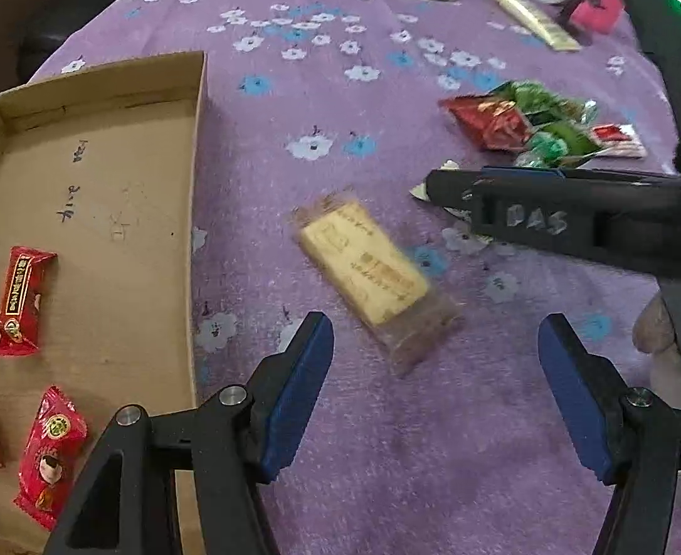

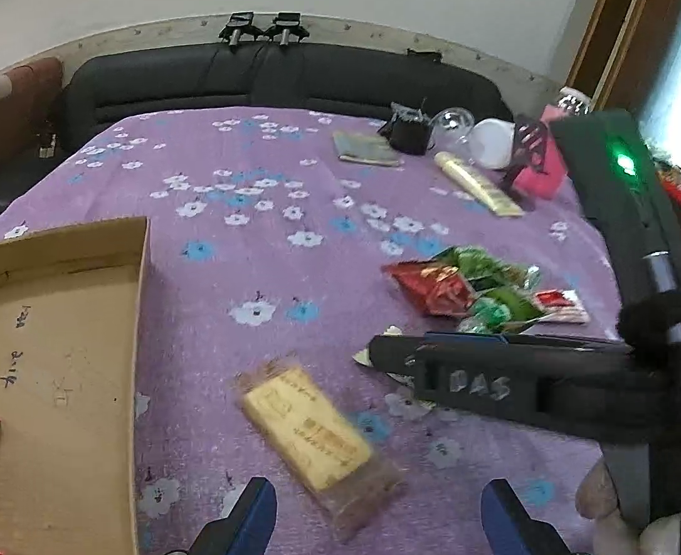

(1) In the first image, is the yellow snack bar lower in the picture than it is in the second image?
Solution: no
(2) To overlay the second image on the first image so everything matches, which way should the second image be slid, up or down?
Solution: up
